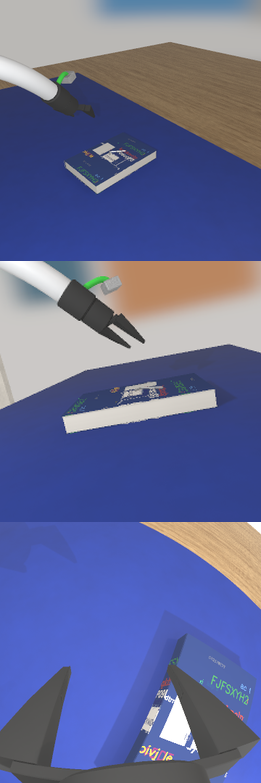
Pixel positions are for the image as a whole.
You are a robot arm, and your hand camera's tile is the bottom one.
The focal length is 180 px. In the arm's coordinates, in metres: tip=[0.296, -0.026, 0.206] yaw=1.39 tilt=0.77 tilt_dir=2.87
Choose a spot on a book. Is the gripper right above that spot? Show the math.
Book: pixel (168, 714)
Going straight down, the gripper lands at: (107, 682)
Error right in the image ≈ 0.076 m
Error up in the image ≈ -0.047 m
Image right, in the arm's axes = (cos(yaw), sin(yaw)) = (cos(1.39), sin(1.39)) = (0.180, 0.984)
Image up, in the arm's axes = (-sin(yaw), cos(yaw)) = (-0.984, 0.180)
Move = error right * image right + error up * image up = 0.076 * (0.180, 0.984) + (-0.047) * (-0.984, 0.180) = (0.060, 0.066) m
Target = tip + move = (0.296, -0.026) + (0.060, 0.066) = (0.356, 0.040) m
Distance to move = sqrt(0.060^2 + 0.066^2) = 0.089 m
Lined up (within 0.02 m)? 0.089 >= 0.02, so no
